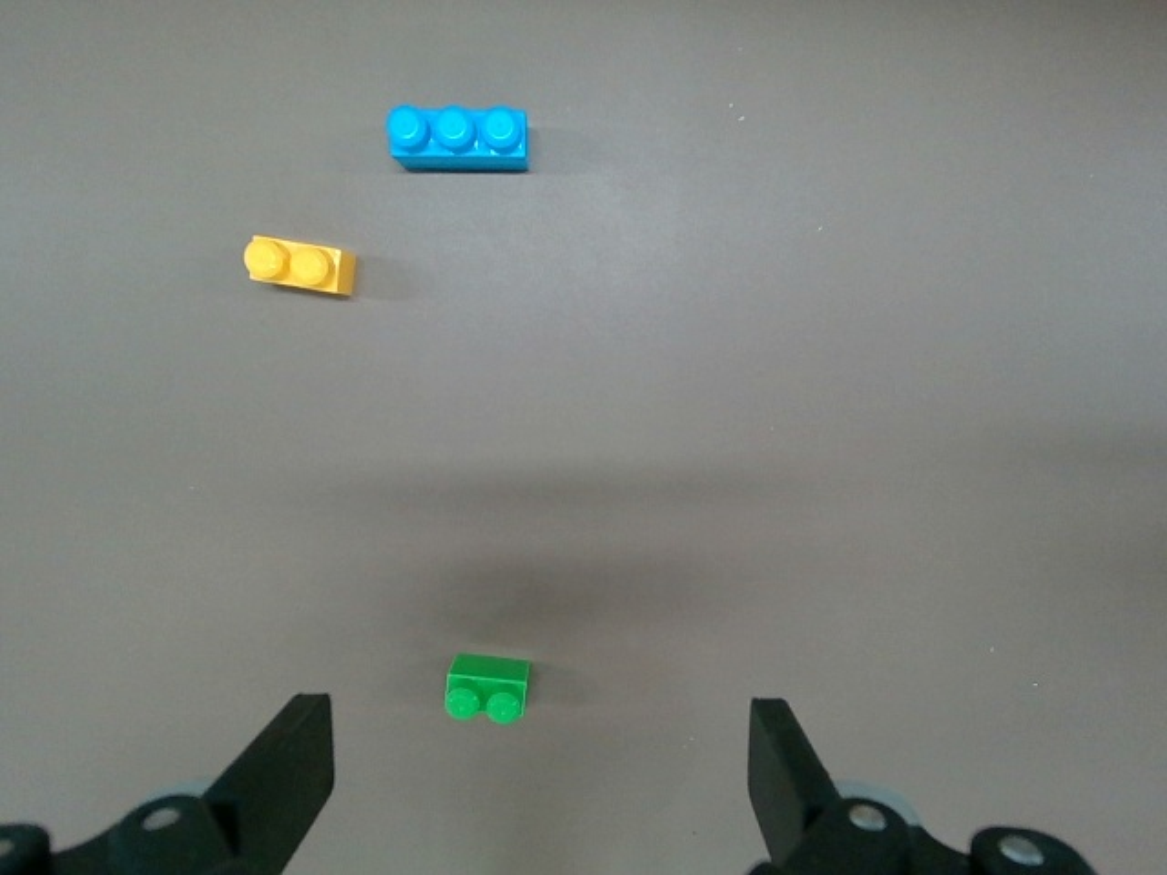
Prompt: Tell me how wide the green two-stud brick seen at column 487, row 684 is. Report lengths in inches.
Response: 1.7in

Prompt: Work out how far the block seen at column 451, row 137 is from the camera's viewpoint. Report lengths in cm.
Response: 47.1cm

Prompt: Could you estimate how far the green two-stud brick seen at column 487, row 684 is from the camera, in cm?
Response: 56.0cm

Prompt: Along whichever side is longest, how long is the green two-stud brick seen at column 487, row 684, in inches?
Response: 2.4in

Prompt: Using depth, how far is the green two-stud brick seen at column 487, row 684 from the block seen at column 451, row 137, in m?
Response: 0.406m

